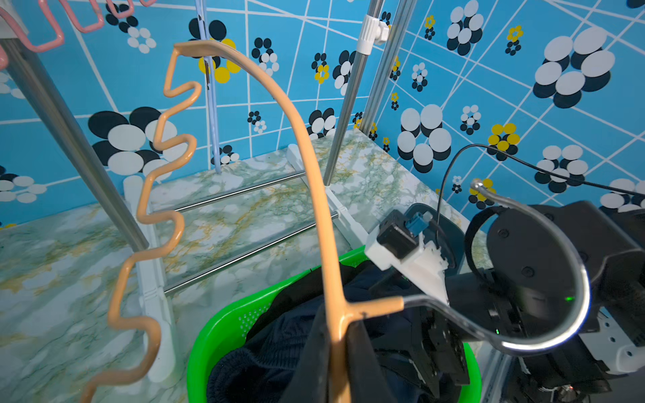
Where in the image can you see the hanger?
(306, 157)

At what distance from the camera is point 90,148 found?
25.7 centimetres

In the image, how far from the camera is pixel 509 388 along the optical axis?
0.421m

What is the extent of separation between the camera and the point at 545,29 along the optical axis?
519 mm

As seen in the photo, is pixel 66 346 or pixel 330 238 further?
pixel 66 346

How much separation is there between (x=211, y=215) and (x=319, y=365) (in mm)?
544

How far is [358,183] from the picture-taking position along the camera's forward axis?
2.386 feet

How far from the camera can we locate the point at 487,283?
0.210 meters

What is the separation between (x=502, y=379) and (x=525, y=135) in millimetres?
542

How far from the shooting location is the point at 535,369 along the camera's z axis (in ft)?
1.438

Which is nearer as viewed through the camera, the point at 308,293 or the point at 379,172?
the point at 308,293

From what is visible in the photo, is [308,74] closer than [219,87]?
No

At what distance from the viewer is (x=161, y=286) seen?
37.9 centimetres

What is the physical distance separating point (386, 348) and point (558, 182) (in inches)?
26.26

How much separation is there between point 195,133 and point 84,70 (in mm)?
197

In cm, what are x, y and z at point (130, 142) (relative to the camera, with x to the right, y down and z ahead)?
(-41.6, -9.0, 46.3)

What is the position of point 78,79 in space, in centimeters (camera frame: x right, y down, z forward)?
(-41.2, -16.6, 36.4)

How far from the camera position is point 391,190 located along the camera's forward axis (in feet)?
2.443
